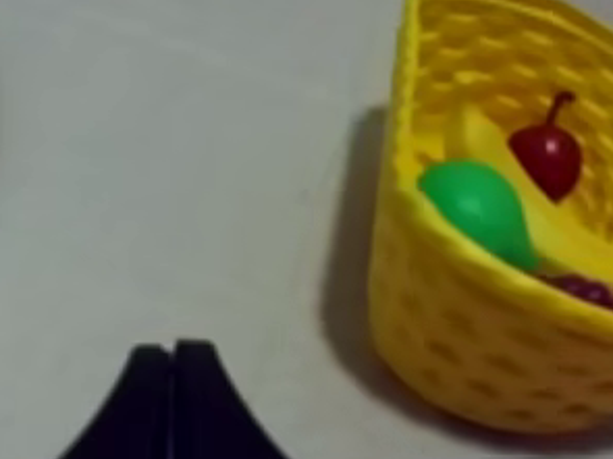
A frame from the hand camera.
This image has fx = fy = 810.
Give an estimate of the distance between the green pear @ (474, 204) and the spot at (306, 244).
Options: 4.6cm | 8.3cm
8.3cm
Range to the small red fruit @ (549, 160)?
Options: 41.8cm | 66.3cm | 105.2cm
41.8cm
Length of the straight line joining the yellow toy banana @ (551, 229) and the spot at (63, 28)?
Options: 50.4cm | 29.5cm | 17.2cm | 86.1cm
29.5cm
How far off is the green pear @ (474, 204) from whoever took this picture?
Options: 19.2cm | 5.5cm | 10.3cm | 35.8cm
35.8cm
